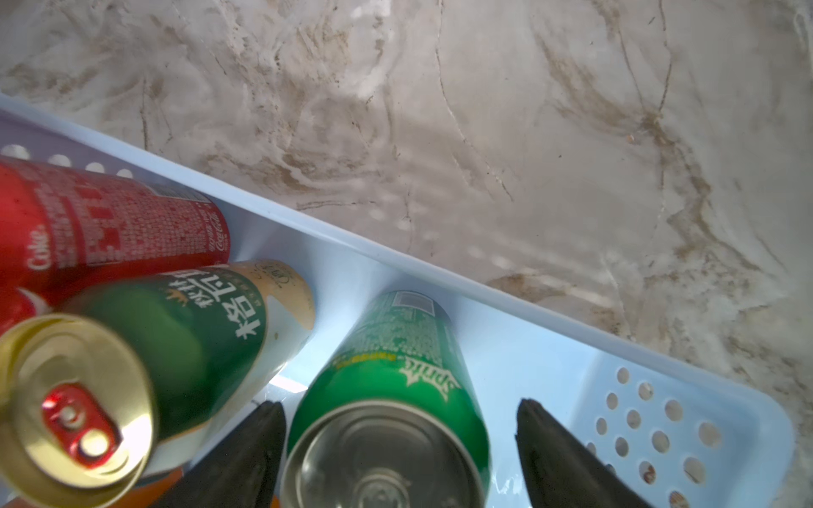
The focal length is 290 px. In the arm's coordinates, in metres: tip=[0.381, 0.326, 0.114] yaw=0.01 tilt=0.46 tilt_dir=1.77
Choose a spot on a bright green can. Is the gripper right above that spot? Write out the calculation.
Bright green can: pixel (386, 364)
Where the gripper would land: (402, 415)
Offset right in the image: about -0.004 m
Offset up in the image: about 0.020 m
Image right, in the arm's axes = (cos(yaw), sin(yaw)) = (cos(0.01), sin(0.01)) = (1.000, 0.010)
Image up, in the arm's axes = (-sin(yaw), cos(yaw)) = (-0.010, 1.000)
Move = offset right * image right + offset up * image up = -0.004 * (1.000, 0.010) + 0.020 * (-0.010, 1.000) = (-0.004, 0.020) m
Goal = tip + move = (0.381, 0.326) + (-0.004, 0.020) = (0.377, 0.346) m
Distance to move = sqrt((-0.004)^2 + 0.020^2) = 0.02040 m
Lined up (within 0.02 m)? 0.02040 >= 0.02, so no
